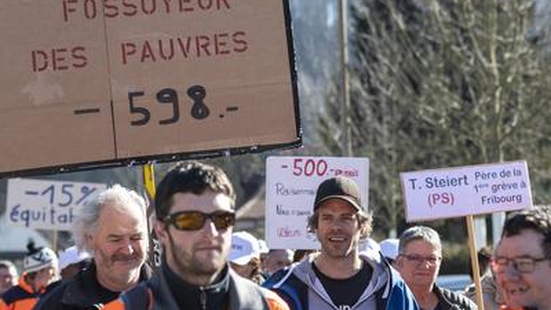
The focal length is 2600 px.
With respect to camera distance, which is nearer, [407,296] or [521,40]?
[407,296]

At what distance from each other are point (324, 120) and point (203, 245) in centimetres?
4262

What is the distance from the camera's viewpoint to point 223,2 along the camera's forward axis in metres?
12.5

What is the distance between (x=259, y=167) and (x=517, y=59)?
52.0 feet

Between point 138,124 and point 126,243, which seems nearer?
point 126,243

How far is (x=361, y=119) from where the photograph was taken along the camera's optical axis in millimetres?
50050

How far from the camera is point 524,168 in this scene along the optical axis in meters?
16.8

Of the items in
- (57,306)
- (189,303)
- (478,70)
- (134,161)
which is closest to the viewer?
(189,303)

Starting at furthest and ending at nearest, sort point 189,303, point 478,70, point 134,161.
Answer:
point 478,70 → point 134,161 → point 189,303

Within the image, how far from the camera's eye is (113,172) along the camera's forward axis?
64233 mm

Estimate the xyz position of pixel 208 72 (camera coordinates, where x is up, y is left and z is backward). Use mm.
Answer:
(390, 315, -12264)

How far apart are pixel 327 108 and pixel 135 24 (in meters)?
40.8

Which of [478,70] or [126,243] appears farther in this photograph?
[478,70]

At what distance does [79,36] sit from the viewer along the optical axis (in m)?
12.2

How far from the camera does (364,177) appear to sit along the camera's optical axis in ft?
56.4

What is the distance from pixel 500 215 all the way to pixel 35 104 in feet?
60.5

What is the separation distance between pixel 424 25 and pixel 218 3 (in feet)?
102

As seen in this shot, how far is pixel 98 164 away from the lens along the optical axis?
11.9 metres

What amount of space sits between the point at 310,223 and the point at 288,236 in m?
6.87

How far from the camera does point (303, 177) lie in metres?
17.7

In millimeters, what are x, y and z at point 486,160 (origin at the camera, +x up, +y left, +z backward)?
(-82, -3163, -38954)

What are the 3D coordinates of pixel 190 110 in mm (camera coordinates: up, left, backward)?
(205, 393, -12063)

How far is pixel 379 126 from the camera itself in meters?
46.6
